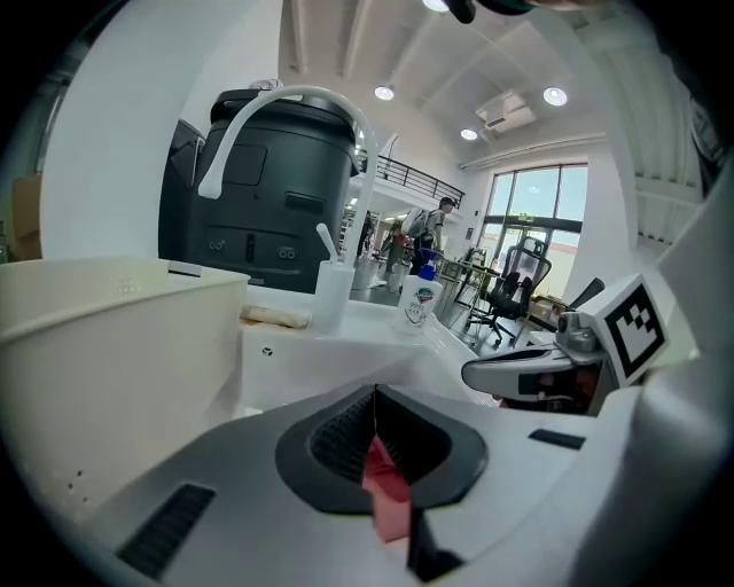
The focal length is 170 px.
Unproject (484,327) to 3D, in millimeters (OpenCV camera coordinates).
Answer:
(1473, 388, 1977)

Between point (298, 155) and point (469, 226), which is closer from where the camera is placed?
point (298, 155)

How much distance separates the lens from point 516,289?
142.4 cm

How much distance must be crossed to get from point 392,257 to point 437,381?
12.218 feet

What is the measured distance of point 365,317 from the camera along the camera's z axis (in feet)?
1.165

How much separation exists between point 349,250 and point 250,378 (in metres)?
0.270

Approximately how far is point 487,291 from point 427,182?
16.479 feet

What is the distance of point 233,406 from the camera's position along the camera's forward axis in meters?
0.220

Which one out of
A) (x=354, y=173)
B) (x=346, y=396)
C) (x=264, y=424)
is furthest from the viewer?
(x=354, y=173)

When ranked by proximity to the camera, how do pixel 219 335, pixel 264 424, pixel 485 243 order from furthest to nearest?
pixel 485 243, pixel 219 335, pixel 264 424

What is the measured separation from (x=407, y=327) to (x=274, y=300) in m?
0.262

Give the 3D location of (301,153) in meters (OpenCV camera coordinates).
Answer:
(-0.205, -0.430, 0.408)

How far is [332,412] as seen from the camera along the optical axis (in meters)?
0.070

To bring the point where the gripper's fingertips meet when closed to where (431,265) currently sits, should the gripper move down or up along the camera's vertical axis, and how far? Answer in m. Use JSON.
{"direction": "up", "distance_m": 0.113}

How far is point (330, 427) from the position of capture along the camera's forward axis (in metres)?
0.064

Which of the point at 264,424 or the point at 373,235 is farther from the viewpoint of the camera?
the point at 373,235

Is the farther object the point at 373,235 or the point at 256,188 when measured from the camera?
the point at 373,235

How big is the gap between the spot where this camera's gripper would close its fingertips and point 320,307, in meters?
0.180

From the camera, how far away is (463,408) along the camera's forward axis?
0.066 meters

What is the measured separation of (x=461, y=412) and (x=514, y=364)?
0.103m

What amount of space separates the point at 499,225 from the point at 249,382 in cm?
644.5

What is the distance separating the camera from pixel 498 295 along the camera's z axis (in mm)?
1531

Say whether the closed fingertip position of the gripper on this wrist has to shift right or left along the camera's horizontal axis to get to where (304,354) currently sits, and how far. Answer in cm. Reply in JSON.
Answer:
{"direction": "left", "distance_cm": 11.3}

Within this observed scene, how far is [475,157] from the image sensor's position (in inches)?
175.64

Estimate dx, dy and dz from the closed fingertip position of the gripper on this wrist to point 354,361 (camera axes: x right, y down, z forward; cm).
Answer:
(-3.4, 5.8, 17.8)

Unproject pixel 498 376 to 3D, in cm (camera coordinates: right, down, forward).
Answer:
(11.3, 7.0, 12.5)

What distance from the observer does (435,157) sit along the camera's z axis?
15.236 ft
